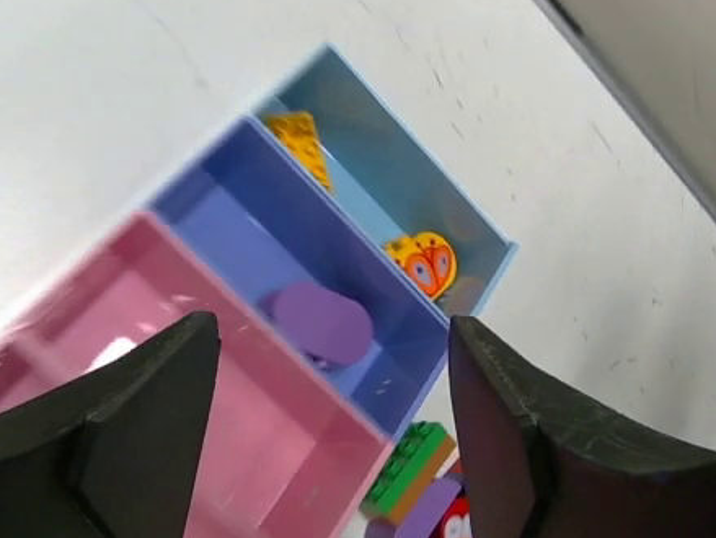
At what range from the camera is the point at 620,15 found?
2.143 feet

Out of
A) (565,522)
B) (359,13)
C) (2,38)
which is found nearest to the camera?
(565,522)

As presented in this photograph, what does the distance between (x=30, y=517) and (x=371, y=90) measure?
1.084 ft

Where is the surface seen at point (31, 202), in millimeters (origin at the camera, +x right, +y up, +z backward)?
(-169, 34, -328)

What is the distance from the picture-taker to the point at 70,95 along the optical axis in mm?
351

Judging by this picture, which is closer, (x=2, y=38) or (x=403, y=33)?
(x=2, y=38)

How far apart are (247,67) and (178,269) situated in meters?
0.168

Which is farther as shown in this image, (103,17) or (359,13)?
(359,13)

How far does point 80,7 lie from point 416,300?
0.844 feet

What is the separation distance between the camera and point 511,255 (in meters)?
0.390

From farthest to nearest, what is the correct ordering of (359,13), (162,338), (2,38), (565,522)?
(359,13) → (2,38) → (162,338) → (565,522)

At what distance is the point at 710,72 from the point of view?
0.644 meters

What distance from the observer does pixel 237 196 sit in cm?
38.0

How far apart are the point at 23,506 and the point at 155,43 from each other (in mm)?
369

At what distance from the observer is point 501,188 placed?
1.663ft

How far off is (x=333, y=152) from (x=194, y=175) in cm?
11.2

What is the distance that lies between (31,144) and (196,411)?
264 mm

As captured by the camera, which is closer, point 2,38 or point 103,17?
point 2,38

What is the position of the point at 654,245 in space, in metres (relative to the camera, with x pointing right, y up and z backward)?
(0.276, 0.022, -0.595)

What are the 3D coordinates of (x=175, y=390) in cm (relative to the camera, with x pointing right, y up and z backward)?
(-3.3, -2.2, -11.7)

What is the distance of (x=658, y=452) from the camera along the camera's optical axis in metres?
0.070

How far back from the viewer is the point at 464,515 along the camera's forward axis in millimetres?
382

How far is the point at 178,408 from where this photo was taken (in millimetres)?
119
